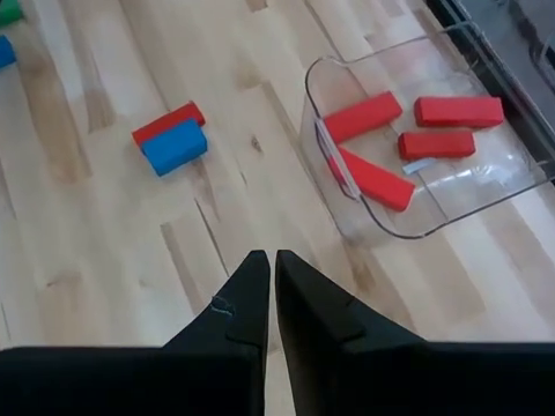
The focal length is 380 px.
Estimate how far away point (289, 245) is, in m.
0.379
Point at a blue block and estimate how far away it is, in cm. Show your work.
Position in the image: (178, 146)
Endpoints: (150, 160), (203, 133)
Span in pixels = sqrt((203 - 150)^2 + (160 - 133)^2) = 59 px
True span: about 6.0 cm
Depth = focal length * true span / span in pixels = 380 * 6.0 / 59 = 38.6 cm
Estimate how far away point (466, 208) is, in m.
0.393
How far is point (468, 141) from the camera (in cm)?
39.4
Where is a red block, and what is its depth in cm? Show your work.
Position in the image: (378, 110)
Endpoints: (358, 104), (369, 130)
Span in pixels = sqrt((369 - 358)^2 + (130 - 104)^2) = 28 px
True span: about 3.0 cm
Depth = focal length * true span / span in pixels = 380 * 3.0 / 28 = 40.7 cm
